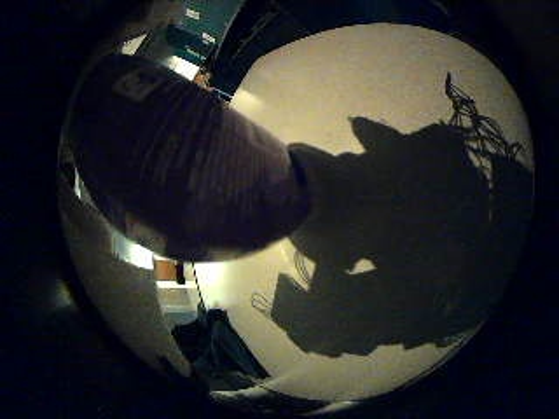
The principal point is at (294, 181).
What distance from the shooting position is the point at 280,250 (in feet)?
0.346

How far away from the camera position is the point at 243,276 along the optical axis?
5.26 inches

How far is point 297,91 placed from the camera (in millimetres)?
144

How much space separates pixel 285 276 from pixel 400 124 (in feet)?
0.472

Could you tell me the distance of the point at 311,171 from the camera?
0.103m

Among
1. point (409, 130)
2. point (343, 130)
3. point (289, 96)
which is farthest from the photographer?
point (289, 96)

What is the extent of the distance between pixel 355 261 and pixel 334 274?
0.018m

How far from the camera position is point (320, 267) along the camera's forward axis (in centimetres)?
7.8

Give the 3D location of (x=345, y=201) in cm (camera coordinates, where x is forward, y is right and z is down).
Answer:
(8.0, 3.1, 1.6)

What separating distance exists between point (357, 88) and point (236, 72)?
6.845ft

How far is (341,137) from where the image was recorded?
0.092 meters

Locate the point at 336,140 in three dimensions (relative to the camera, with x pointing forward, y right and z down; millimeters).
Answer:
(95, 30, -27)

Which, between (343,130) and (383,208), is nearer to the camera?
(383,208)

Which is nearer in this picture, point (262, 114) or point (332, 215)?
point (332, 215)

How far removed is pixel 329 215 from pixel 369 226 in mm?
27

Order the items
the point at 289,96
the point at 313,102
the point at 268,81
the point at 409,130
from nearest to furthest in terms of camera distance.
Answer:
1. the point at 409,130
2. the point at 313,102
3. the point at 289,96
4. the point at 268,81

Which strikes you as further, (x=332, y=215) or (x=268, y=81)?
(x=268, y=81)

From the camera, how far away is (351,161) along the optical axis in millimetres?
83

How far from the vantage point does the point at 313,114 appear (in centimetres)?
11.7

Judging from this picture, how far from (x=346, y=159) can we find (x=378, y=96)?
5.5cm

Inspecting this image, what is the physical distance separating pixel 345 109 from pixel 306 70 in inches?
4.06

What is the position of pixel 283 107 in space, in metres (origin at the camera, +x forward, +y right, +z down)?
(0.155, -0.017, -0.088)

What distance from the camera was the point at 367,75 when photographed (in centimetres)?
8.6
